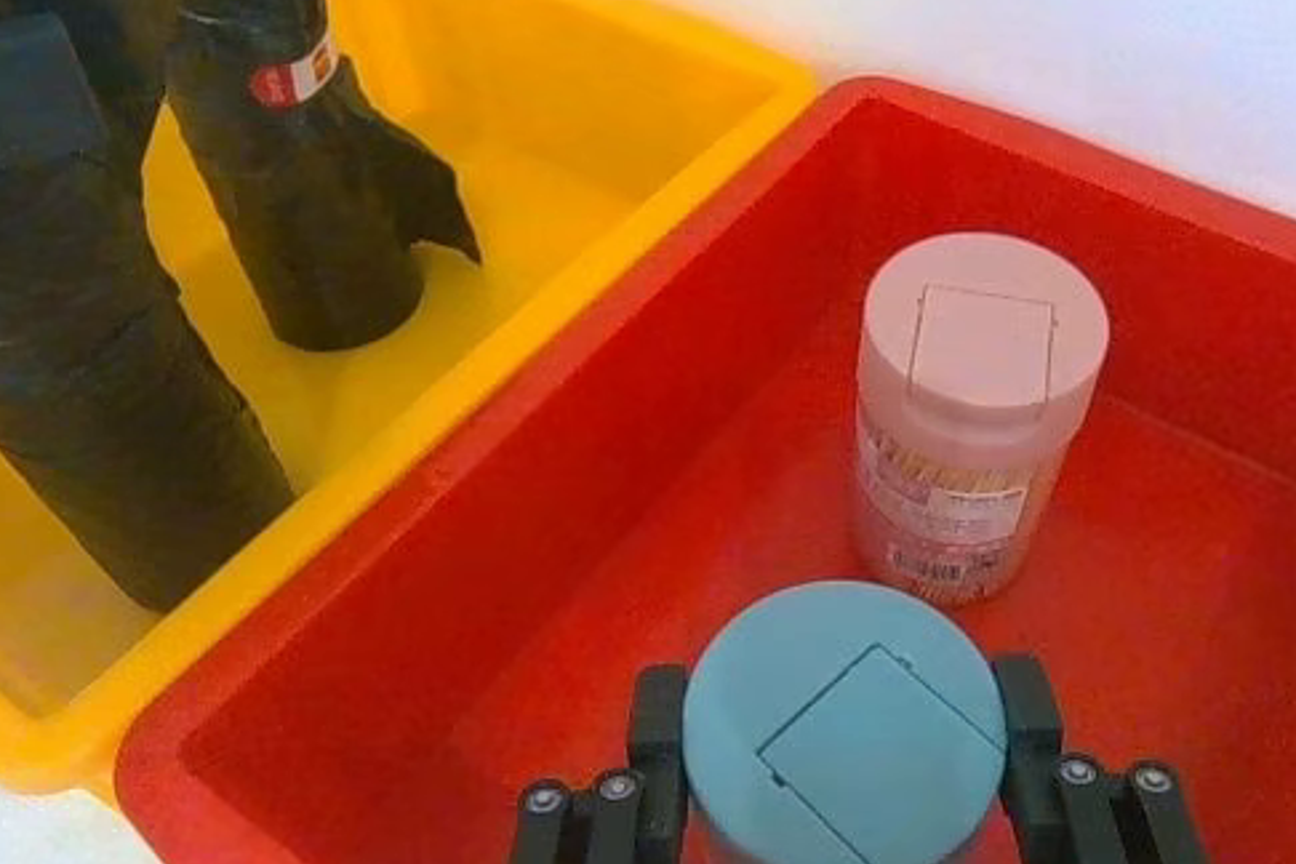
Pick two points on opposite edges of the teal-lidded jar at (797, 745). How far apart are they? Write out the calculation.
Physical size ≈ 4.5 cm
Edges: (681, 745), (1006, 745)
Size in pixels = 1006 − 681 = 325 px
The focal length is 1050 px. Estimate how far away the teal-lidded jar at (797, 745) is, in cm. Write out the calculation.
Depth = focal length × physical size / size in pixels = 1050 × 4.5 / 325 = 14.5 cm
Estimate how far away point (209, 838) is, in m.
0.159
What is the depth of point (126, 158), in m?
0.178
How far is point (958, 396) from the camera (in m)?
0.201
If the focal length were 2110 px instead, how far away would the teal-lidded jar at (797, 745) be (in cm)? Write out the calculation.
Depth = focal length × physical size / size in pixels = 2110 × 4.5 / 325 = 29.2 cm
